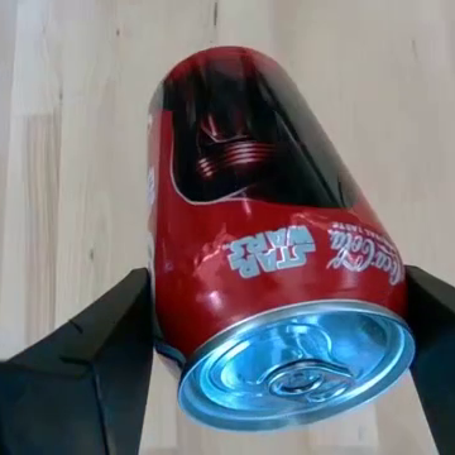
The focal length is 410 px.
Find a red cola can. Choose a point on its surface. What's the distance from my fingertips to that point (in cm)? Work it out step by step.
Where the fingertips would meet: at (275, 298), depth ~ 10.9 cm
Red cola can: at (285, 335), depth ~ 7.9 cm
Forward = object depth - fingertip depth = 7.9 - 10.9 = -3.0 cm
Right of the fingertips ~ -0.1 cm
Down from the fingertips ~ 0.2 cm
Distance = sqrt(forward**2 + right**2 + down**2) = sqrt((-3.0)**2 + (-0.1)**2 + 0.2**2) = 3.0 cm
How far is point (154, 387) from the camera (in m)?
0.301
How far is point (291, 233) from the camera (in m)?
0.082
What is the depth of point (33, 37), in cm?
37.3
